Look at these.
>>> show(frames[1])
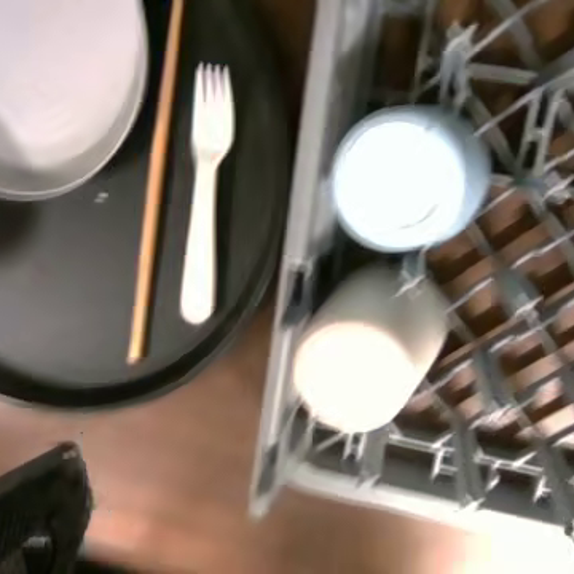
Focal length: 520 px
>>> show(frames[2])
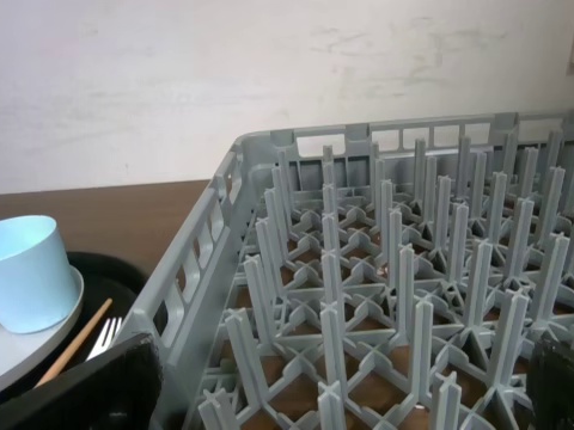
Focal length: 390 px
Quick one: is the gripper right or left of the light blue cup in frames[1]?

Left.

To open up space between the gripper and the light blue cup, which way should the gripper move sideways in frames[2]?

Right.

